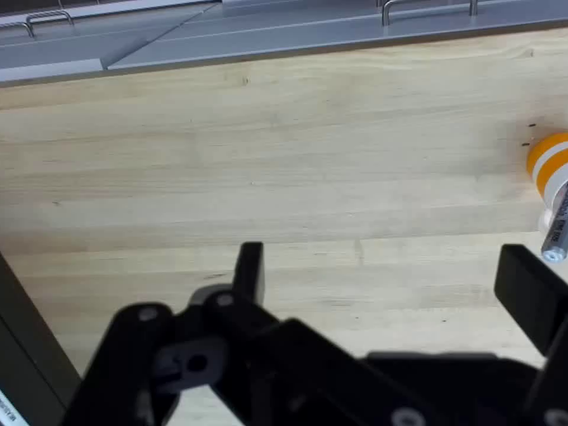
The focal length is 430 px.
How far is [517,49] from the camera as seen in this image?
0.409 metres

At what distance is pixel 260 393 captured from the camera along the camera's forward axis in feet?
0.318

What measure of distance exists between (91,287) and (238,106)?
0.379 meters

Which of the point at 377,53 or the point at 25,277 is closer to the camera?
the point at 377,53

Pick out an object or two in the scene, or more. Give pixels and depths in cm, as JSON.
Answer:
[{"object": "marker", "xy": [565, 220], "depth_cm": 38.8}]

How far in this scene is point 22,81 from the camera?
50.7 cm

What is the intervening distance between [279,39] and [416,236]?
28.6 centimetres

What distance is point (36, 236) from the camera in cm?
62.1

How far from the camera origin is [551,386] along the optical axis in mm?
75

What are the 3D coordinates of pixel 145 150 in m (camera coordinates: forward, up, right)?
(0.524, 0.074, -0.164)

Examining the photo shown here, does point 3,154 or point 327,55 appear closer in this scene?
point 327,55

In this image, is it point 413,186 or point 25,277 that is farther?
point 25,277

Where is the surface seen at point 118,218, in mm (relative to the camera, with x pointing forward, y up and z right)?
(585, -7, -218)

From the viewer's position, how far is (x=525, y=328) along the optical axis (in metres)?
0.139

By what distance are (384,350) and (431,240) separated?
21.8cm

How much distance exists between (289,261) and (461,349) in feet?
0.985

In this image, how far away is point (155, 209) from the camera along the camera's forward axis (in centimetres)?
56.9

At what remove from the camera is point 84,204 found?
57.9cm
